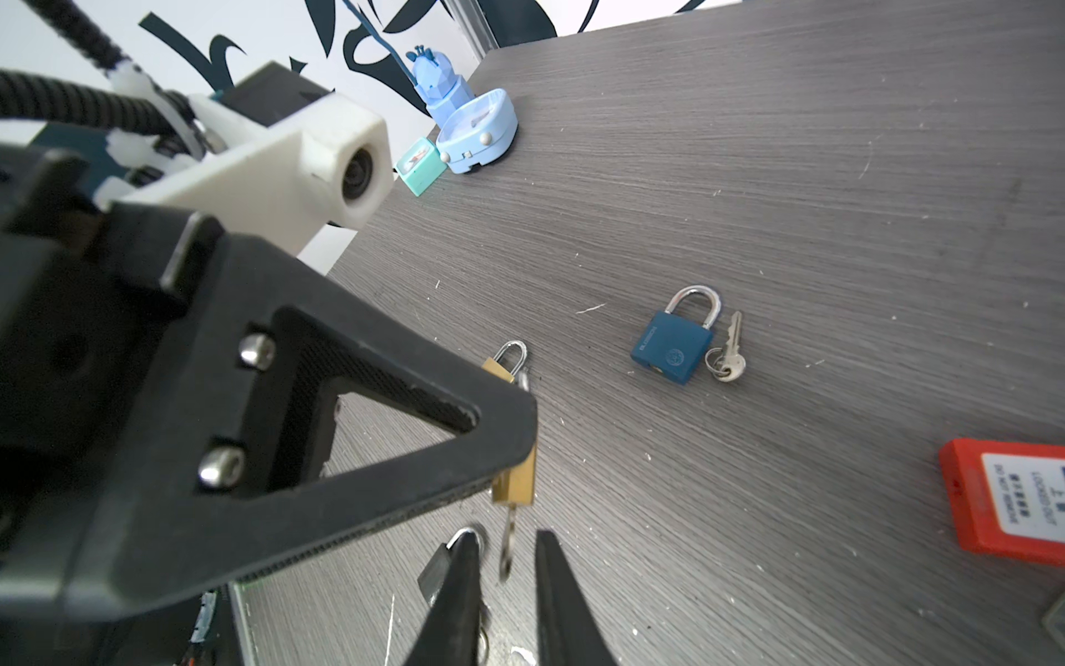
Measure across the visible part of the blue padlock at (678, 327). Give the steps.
Actual span ~ 3.8 cm
Endpoints: (656, 313), (708, 347)
Apparent span = sqrt((708 - 656)**2 + (347 - 313)**2) = 62 px
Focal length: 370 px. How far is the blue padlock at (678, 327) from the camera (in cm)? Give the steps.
Depth = focal length * actual span / apparent span = 370 * 3.8 / 62 = 22.7 cm
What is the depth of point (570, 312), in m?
0.304
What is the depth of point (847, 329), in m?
0.203
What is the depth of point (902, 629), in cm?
15.0
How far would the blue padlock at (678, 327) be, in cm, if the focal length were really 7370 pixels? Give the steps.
Depth = focal length * actual span / apparent span = 7370 * 3.8 / 62 = 451.7 cm
